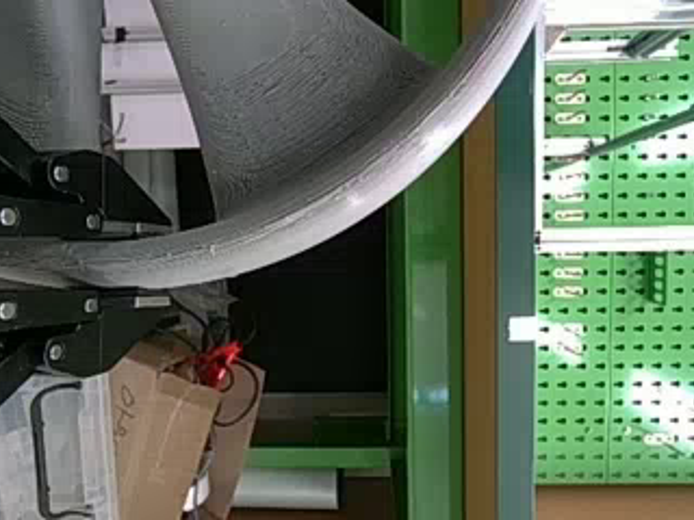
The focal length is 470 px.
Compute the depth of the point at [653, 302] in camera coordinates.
1.21 meters
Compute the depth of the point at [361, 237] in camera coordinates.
1.28 meters
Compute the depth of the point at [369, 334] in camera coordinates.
1.31 meters
